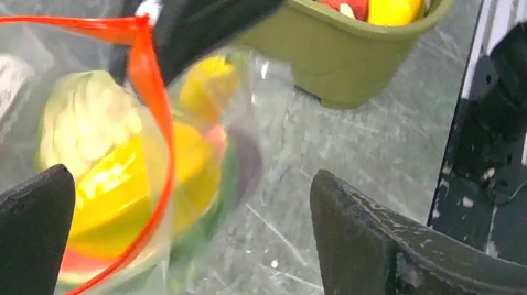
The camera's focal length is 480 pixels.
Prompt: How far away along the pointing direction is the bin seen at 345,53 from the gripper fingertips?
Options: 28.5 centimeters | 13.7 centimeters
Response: 28.5 centimeters

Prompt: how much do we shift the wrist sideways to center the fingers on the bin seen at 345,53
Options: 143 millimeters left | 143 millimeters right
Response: 143 millimeters right

